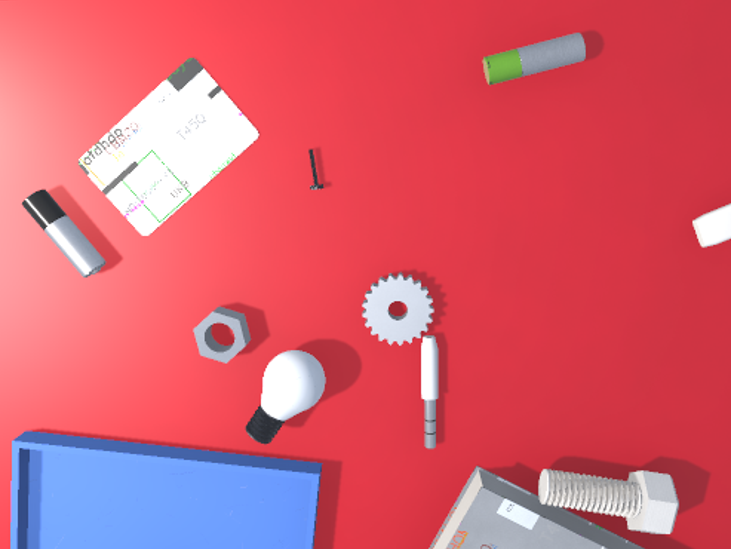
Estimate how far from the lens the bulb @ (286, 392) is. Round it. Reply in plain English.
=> The distance from the camera to the bulb @ (286, 392) is 14 inches.
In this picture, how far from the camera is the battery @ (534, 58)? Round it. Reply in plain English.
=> The battery @ (534, 58) has a depth from the camera of 13 inches.
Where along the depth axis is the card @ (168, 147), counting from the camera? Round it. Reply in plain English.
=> The card @ (168, 147) is at a depth of 15 inches.
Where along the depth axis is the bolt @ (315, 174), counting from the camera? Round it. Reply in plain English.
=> The scene depth at the bolt @ (315, 174) is 14 inches.
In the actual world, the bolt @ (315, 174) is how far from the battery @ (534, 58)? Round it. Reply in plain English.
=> As the crow flies, the bolt @ (315, 174) to the battery @ (534, 58) is 5 inches.
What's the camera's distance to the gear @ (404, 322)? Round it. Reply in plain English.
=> The range from the camera to the gear @ (404, 322) is 15 inches.
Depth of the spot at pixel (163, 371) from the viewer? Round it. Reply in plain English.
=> Relative to the camera, the spot at pixel (163, 371) sits at a depth of 15 inches.
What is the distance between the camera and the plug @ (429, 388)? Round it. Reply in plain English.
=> In camera coordinates, the plug @ (429, 388) has a depth of 15 inches.
